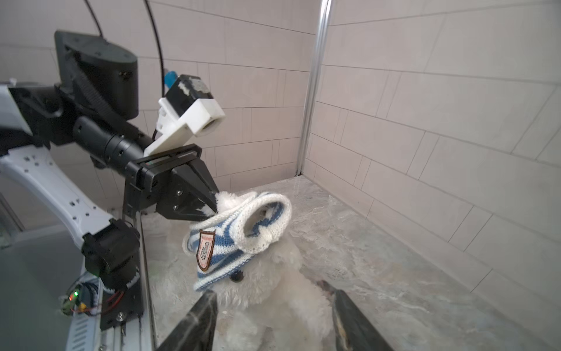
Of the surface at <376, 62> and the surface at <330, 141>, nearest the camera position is the surface at <376, 62>.
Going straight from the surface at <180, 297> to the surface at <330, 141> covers 75.0cm.
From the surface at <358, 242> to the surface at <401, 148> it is 31.1cm.
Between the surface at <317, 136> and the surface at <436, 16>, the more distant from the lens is the surface at <317, 136>.
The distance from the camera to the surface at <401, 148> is 62.3cm.
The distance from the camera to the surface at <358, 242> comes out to 63.3cm.
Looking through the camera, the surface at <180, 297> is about 44.3cm away.
